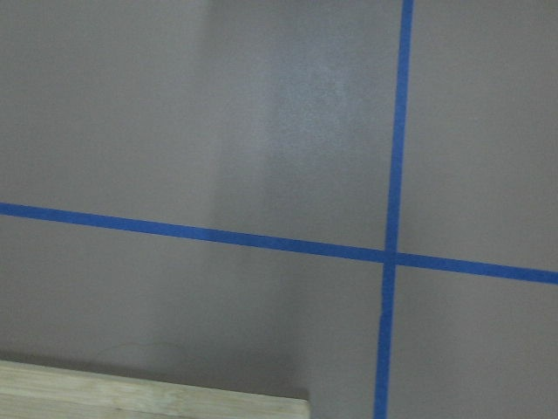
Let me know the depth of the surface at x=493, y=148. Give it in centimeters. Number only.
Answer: 35.3
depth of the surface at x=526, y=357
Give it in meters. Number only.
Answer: 0.314
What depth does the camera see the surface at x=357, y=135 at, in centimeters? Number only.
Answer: 35.8
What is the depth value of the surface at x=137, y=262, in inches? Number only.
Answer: 13.2
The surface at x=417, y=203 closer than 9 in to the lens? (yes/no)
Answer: No.
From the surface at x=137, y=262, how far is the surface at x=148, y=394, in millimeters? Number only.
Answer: 102
